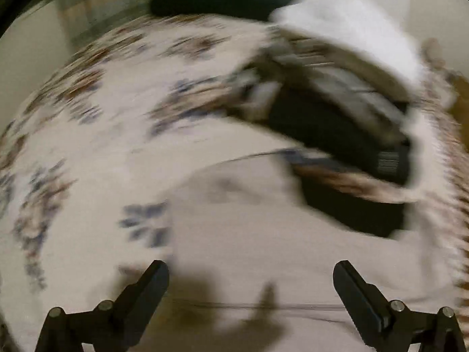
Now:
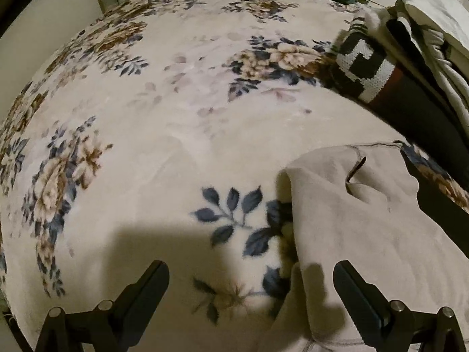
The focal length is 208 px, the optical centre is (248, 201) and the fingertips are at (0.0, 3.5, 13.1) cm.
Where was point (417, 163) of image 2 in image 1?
[299, 164]
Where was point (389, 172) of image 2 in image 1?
[251, 178]
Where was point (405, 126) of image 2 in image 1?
[299, 134]
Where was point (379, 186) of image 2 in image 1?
[241, 191]
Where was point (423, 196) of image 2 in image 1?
[310, 192]
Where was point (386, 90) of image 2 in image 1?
[269, 107]
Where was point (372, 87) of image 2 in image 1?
[255, 108]
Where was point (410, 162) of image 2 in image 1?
[290, 165]
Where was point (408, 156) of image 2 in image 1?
[289, 160]
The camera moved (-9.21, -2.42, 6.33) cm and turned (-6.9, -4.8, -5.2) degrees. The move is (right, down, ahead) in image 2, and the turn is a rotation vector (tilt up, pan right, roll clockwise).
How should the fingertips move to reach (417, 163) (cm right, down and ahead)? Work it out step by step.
Match in image 1: (299, 164)
Lens distortion: too large to triangulate
Depth ≈ 17.4 cm
Right of the camera ≈ 19.2 cm
Down from the camera ≈ -4.4 cm
Offset = (right, down, depth) - fingertips = (19.2, -4.4, 17.4) - (0.0, 3.5, 13.1) = (19.2, -7.9, 4.3) cm
Is that point where the fingertips would close? no
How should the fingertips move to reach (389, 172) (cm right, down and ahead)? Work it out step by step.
Match in image 1: (251, 178)
Lens distortion: too large to triangulate
Depth ≈ 16.3 cm
Right of the camera ≈ 13.5 cm
Down from the camera ≈ -2.8 cm
Offset = (right, down, depth) - fingertips = (13.5, -2.8, 16.3) - (0.0, 3.5, 13.1) = (13.5, -6.3, 3.2) cm
Is that point where the fingertips would close? no
